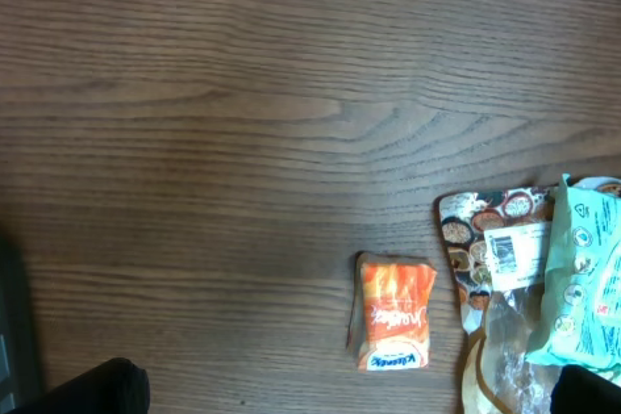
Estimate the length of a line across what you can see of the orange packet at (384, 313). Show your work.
Physical size: about 4.8 cm
Edge pixels: (353, 311), (427, 317)
Apparent size = sqrt((427 - 353)^2 + (317 - 311)^2) = 74 px
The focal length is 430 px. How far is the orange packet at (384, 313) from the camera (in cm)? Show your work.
Distance from the camera = focal length * physical size / apparent size = 430 * 4.8 / 74 = 27.9 cm
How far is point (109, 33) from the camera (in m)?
0.27
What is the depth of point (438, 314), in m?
0.31
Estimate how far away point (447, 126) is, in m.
0.29
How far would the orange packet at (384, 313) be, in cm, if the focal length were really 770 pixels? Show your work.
Distance from the camera = focal length * physical size / apparent size = 770 * 4.8 / 74 = 49.9 cm
